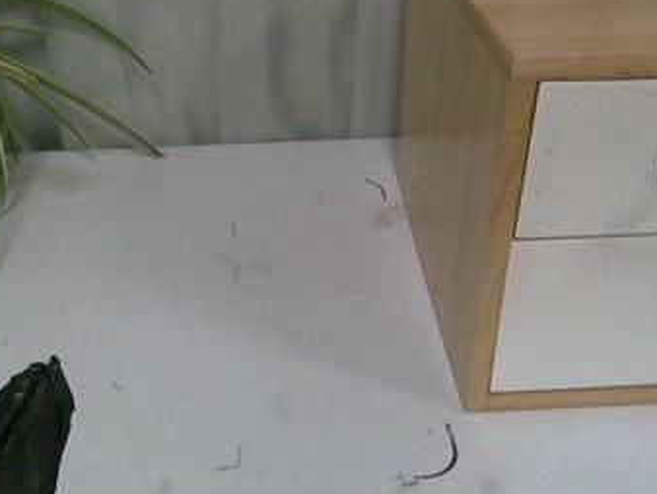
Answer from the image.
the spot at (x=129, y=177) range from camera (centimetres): 62.5
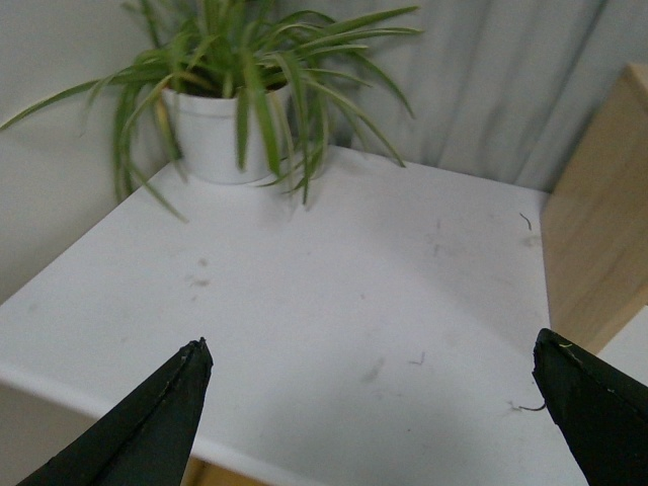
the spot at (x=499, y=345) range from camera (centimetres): 38.5
